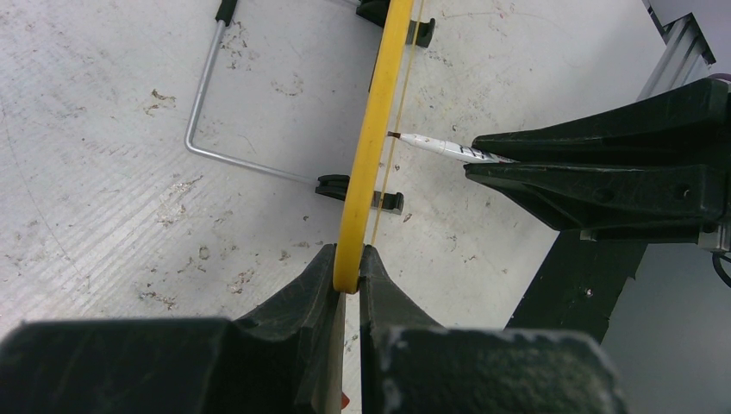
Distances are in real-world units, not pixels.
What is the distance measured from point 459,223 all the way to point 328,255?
0.25 metres

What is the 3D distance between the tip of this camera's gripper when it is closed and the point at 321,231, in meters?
0.14

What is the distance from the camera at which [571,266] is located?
0.42m

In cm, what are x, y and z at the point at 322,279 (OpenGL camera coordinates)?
(-1.1, -1.9, -10.4)

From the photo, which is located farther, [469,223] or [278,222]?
[469,223]

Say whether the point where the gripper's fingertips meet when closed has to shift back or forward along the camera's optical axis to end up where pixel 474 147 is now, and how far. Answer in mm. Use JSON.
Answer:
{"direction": "forward", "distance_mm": 95}

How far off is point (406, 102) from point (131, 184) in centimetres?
22.6

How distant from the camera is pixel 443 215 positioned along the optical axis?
34.5 centimetres

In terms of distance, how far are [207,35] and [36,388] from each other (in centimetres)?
28.3

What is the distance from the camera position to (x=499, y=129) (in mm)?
383

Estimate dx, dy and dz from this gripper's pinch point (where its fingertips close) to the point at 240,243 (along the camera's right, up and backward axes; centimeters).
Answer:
(-8.2, -0.6, -11.4)

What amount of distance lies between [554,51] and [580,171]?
0.992 ft

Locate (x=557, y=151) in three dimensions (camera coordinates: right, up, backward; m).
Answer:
(0.115, 0.036, -0.219)

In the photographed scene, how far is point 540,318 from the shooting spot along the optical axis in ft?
1.28

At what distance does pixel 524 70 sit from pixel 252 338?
0.44 meters

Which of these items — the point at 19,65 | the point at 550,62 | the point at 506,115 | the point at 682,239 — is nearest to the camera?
the point at 682,239

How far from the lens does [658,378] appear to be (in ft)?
1.55

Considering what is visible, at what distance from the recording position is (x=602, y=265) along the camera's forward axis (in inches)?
17.26

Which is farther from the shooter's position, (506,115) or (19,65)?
(506,115)

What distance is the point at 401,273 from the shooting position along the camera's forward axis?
1.054 feet

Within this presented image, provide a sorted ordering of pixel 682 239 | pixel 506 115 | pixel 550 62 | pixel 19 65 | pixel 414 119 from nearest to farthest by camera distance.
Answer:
pixel 682 239 → pixel 19 65 → pixel 414 119 → pixel 506 115 → pixel 550 62

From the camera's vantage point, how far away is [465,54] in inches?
14.54

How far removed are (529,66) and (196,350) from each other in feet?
1.51

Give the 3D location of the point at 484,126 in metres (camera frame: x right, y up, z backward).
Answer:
(0.121, 0.086, -0.374)

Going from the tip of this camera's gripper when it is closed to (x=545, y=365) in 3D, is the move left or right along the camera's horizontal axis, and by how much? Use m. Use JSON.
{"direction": "right", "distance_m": 0.020}

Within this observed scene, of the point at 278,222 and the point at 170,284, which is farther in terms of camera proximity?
the point at 278,222

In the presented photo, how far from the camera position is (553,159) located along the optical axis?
0.746ft
